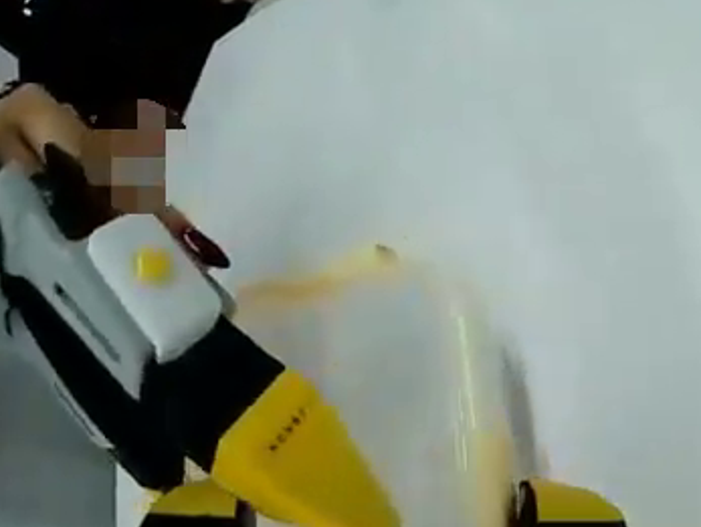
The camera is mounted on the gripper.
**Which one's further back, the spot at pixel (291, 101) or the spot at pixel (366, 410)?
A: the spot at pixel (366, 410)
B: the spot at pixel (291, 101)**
B

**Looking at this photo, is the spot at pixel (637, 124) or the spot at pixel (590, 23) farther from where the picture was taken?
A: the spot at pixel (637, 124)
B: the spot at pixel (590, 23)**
B

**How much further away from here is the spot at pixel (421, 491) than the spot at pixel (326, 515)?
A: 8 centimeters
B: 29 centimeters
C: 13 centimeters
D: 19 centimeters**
A

